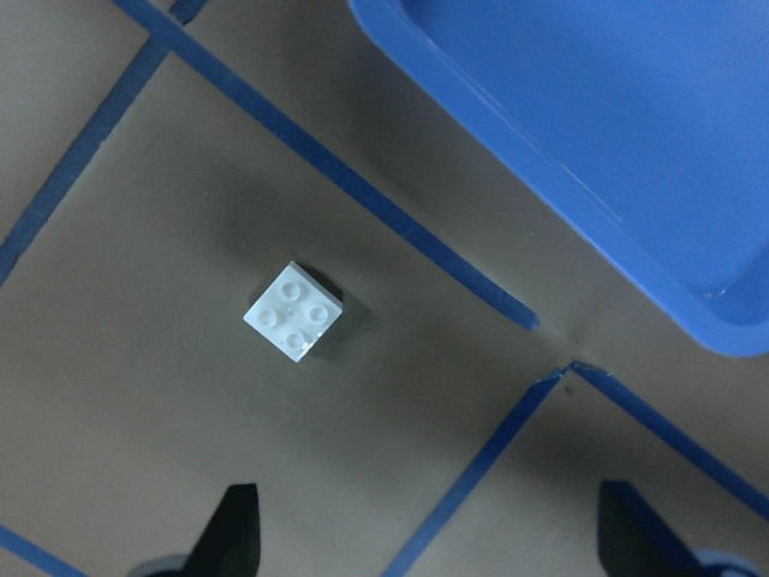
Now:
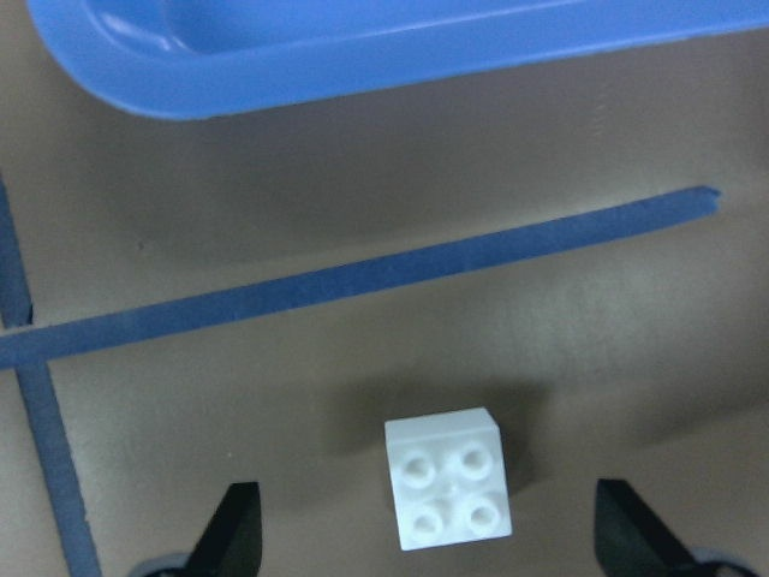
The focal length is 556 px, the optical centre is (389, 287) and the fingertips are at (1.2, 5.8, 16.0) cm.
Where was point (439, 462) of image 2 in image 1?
[301, 298]
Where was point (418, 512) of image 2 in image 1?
[268, 308]
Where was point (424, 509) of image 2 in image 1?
[272, 310]
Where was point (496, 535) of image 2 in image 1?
[289, 356]
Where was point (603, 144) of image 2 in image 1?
[517, 250]
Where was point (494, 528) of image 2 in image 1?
[292, 351]
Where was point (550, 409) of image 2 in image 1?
[372, 335]
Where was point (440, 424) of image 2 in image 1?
[321, 289]
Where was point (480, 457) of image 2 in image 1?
[320, 315]
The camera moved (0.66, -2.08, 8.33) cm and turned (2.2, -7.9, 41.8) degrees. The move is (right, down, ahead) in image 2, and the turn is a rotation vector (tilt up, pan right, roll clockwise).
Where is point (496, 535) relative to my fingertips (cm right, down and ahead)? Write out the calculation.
Match in image 1: (289, 356)
Lens distortion: small
With the camera's turn undone = (289, 356) rotated by (-2.2, 7.9, -41.8) degrees = (438, 398)
Parallax in y = 398 - 535 = -137 px
Pixels from centre = 398 - 287 = 111 px
Depth = (focal length * move down - pixels from centre * move ahead) / parallax = (556 * (-2.08) - 111 * 8.33) / (-137) = (-1156.48 - 924.63) / (-137) = -2081.11 / (-137) = 15.2 cm
Right of the camera = (x - centre x) * depth / focal length = (496 - 389) * 15.2 / 556 = 2.9 cm
Down from the camera = (y - centre y) * depth / focal length = (535 - 287) * 15.2 / 556 = 6.8 cm
From the fingertips = (right, down, depth) - fingertips = (2.9, 6.8, 15.2) - (1.2, 5.8, 16.0) = (1.7, 1.0, -0.8) cm
Between the fingers? yes
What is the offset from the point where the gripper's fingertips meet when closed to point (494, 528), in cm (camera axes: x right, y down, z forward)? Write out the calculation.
Match in image 1: (292, 351)
Lens distortion: small
With the camera's turn undone = (292, 351) rotated by (-2.2, 7.9, -41.8) degrees = (437, 392)
Parallax in y = 392 - 528 = -136 px
Pixels from centre = 392 - 287 = 105 px
Depth = (focal length * move down - pixels from centre * move ahead) / parallax = (556 * (-2.08) - 105 * 8.33) / (-136) = (-1156.48 - 874.65) / (-136) = -2031.13 / (-136) = 14.9 cm
Right of the camera = (x - centre x) * depth / focal length = (494 - 389) * 14.9 / 556 = 2.8 cm
Down from the camera = (y - centre y) * depth / focal length = (528 - 287) * 14.9 / 556 = 6.5 cm
From the fingertips = (right, down, depth) - fingertips = (2.8, 6.5, 14.9) - (1.2, 5.8, 16.0) = (1.6, 0.7, -1.1) cm
Between the fingers? yes
